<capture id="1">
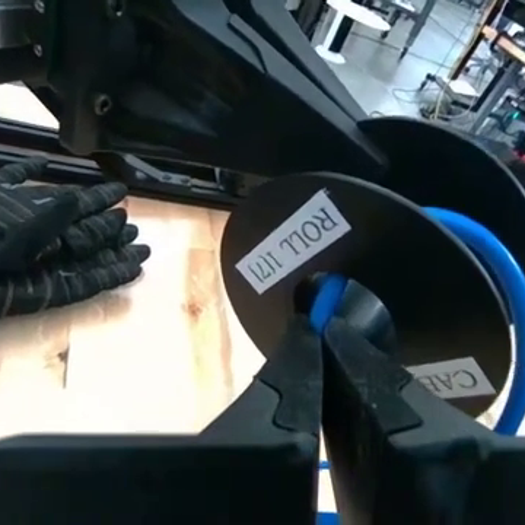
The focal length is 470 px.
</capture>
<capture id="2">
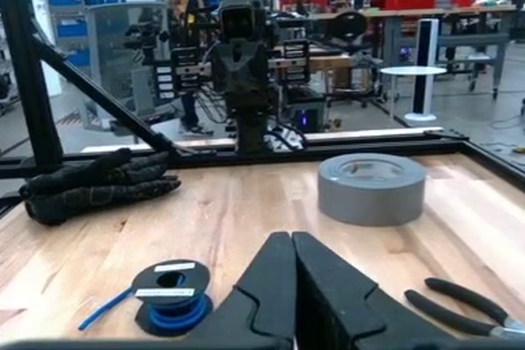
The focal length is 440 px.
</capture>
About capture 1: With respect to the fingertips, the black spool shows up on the right side of the frame.
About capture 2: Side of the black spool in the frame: left.
